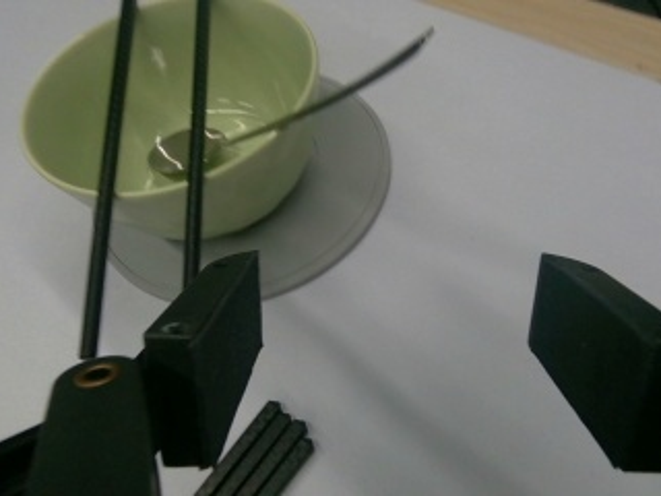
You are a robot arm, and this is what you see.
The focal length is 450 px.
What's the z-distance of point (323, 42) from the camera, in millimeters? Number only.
301
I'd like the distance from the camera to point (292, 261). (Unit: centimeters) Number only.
21.1
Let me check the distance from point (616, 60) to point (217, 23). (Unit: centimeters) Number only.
25.4
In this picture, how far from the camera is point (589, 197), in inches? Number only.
8.4
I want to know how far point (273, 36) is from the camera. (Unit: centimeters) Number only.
21.2
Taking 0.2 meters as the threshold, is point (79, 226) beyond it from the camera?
yes
